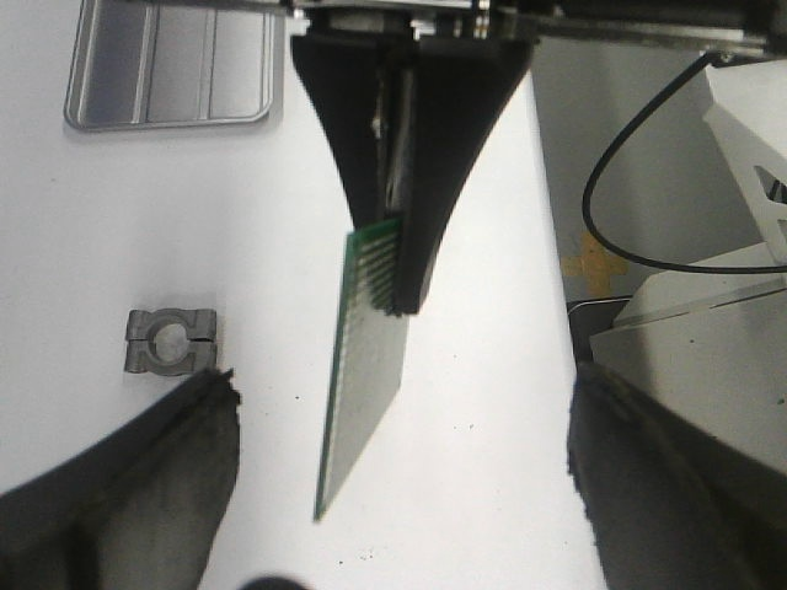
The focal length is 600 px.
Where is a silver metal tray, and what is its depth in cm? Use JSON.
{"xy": [154, 66], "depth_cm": 43.6}
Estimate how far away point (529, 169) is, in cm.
39.5
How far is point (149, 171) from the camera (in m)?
0.41
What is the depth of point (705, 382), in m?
0.68
